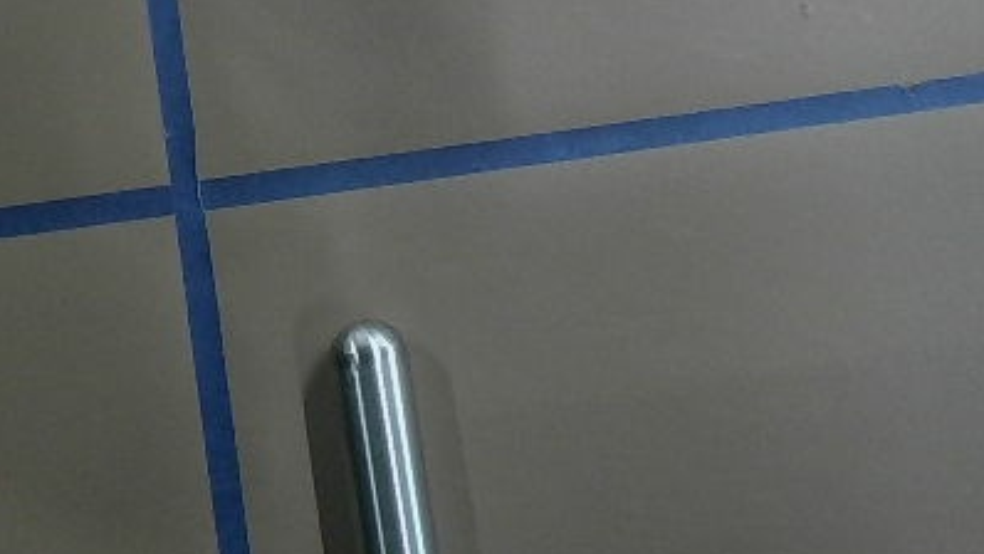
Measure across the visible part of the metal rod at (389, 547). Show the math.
Real span ~ 1.9 cm
Edge pixels: (366, 551), (430, 541)
Apparent span = sqrt((430 - 366)**2 + (551 - 541)**2) = 65 px
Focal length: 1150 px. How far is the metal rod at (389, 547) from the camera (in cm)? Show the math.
Depth = focal length * real span / apparent span = 1150 * 1.9 / 65 = 33.6 cm
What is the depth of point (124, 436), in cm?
36.4
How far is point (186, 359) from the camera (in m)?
0.365
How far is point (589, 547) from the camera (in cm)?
36.6
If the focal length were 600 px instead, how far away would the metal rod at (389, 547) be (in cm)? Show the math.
Depth = focal length * real span / apparent span = 600 * 1.9 / 65 = 17.5 cm
